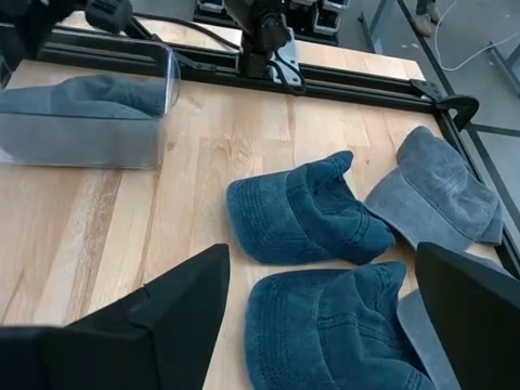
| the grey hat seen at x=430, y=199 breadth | 17 centimeters. |
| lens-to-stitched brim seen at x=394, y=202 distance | 48 centimeters. |
